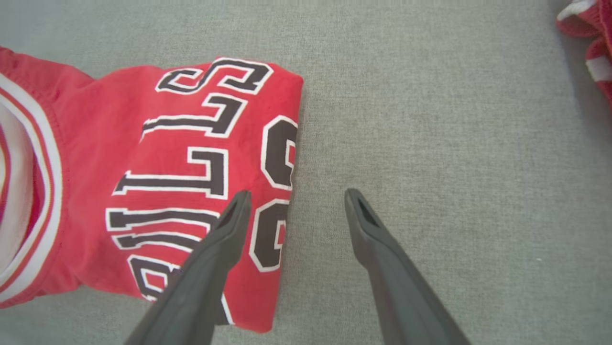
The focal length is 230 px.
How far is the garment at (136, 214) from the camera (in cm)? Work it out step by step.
Physical size ≈ 14.4 cm
Opposite edges: (129, 294), (151, 66)
Apparent size = √((151 - 129)² + (294 - 66)²) = 229 px
Depth = focal length × physical size / apparent size = 230 × 14.4 / 229 = 14.5 cm
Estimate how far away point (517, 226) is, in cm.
13.6
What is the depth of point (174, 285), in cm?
6.3
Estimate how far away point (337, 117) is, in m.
0.163
